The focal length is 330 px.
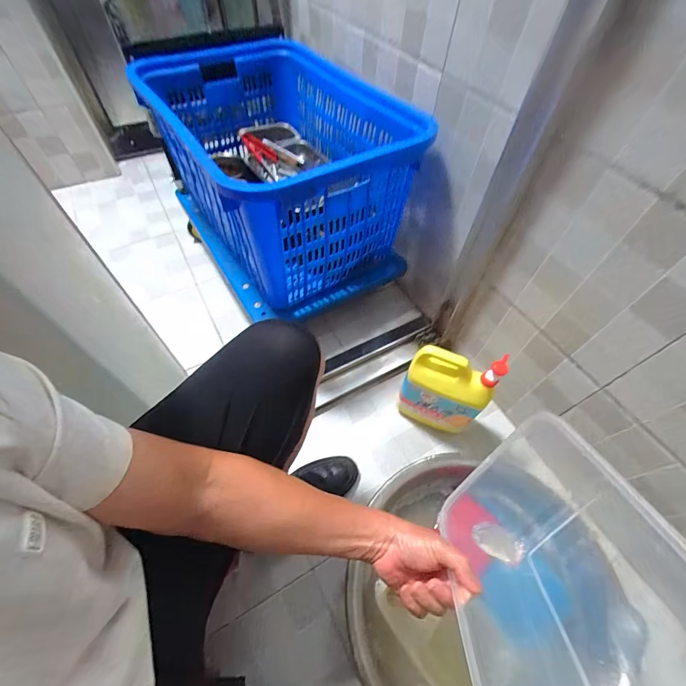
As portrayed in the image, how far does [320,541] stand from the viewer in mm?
395

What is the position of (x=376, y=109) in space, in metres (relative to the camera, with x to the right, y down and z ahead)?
(0.075, -0.517, 0.730)

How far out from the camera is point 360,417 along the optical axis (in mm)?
859

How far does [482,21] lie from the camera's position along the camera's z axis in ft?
2.160

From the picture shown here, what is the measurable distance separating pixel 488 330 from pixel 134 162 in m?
1.477

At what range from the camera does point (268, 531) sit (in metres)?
0.373

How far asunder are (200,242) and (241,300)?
0.382m

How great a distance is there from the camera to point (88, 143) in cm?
117.3

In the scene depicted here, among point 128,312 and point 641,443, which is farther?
point 641,443

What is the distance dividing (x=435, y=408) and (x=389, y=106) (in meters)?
0.680

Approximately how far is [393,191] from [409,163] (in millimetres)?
67

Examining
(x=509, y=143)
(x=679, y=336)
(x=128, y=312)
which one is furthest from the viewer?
(x=509, y=143)

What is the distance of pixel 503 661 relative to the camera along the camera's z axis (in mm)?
535

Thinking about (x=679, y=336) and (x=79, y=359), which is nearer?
(x=79, y=359)

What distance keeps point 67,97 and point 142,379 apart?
1163 millimetres

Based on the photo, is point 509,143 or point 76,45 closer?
point 509,143

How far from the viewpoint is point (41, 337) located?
14.14 inches

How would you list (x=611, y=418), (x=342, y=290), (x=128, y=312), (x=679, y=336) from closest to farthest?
(x=128, y=312), (x=679, y=336), (x=611, y=418), (x=342, y=290)

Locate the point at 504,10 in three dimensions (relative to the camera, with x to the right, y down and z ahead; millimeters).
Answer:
(253, -521, 517)

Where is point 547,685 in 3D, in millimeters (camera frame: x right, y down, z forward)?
(301, 505, 487)

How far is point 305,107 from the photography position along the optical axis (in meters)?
0.904

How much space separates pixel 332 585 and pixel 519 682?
1.097ft

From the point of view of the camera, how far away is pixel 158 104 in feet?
2.106
